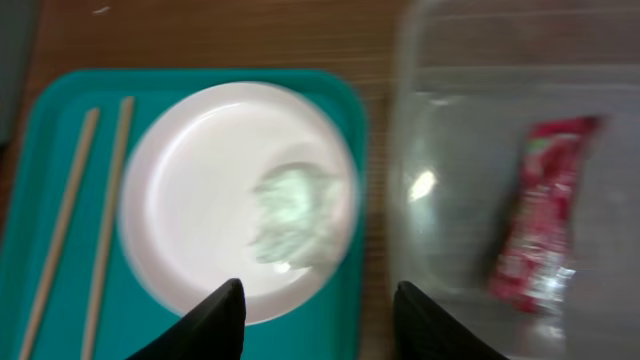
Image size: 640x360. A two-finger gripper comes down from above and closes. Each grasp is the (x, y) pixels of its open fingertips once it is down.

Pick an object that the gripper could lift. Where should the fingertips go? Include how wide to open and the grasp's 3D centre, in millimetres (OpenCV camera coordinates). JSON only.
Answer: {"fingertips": [[497, 203], [587, 231]], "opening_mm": 59, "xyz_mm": [155, 26, 223]}

